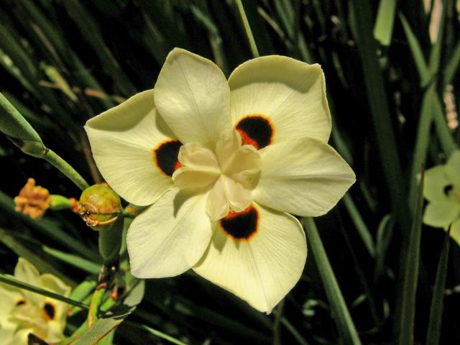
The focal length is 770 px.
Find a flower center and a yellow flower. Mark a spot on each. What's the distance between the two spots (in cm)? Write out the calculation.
Flower center: pixel (220, 173), depth ~ 17.1 cm
Yellow flower: pixel (223, 171), depth ~ 17.1 cm
Gap in the image plane ~ 0.1 cm
Depth gap = 17.1 - 17.1 = 0.0 cm
Distance = sqrt(gap in the image plane**2 + depth gap**2) = sqrt(0.1**2 + 0.0**2) = 0.1 cm
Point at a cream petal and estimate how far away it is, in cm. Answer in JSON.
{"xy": [131, 149], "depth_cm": 16.5}
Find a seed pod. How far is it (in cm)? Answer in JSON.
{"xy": [100, 207], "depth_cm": 15.3}
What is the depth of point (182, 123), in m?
0.16
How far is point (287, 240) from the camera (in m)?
0.16
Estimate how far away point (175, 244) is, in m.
0.16
